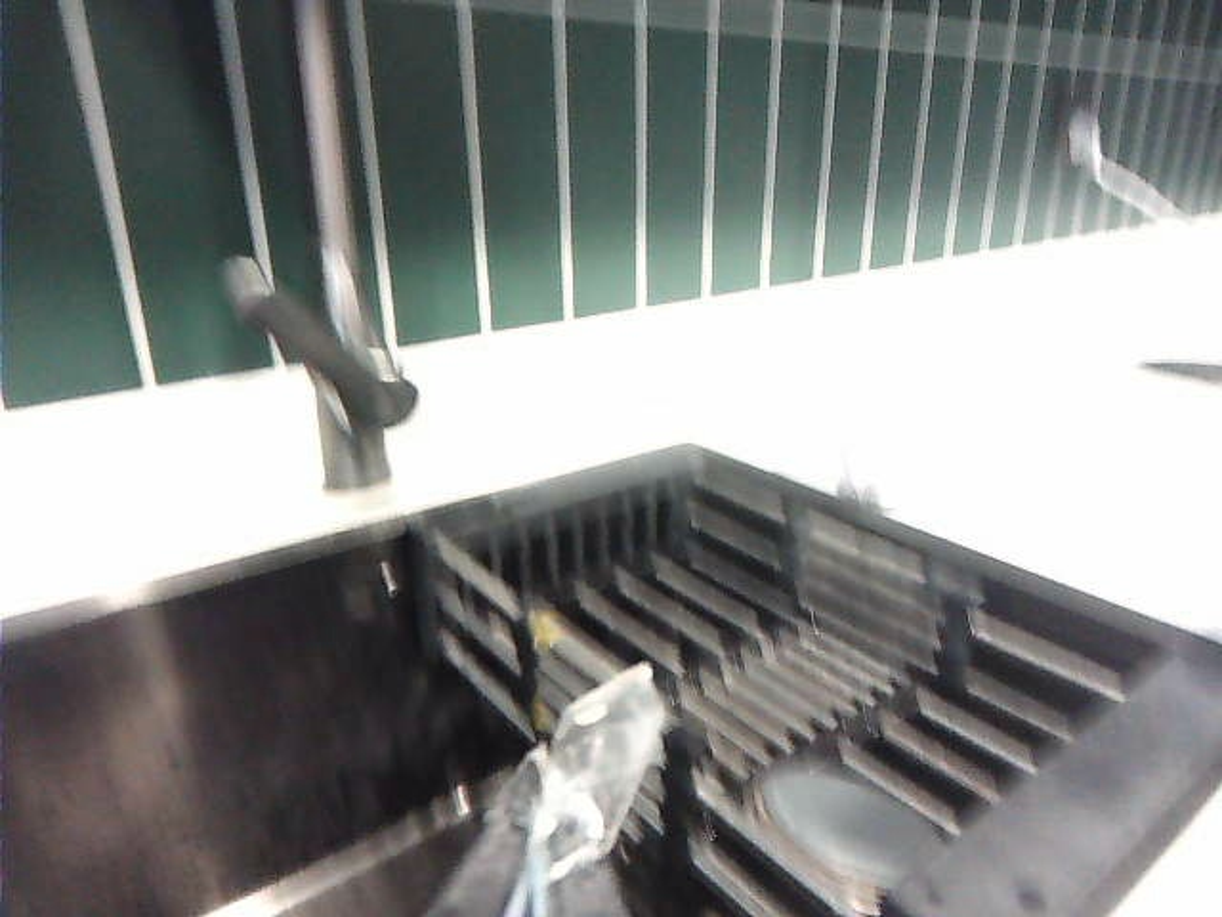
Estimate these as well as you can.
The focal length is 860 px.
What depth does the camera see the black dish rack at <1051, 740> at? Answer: 40.7 centimetres
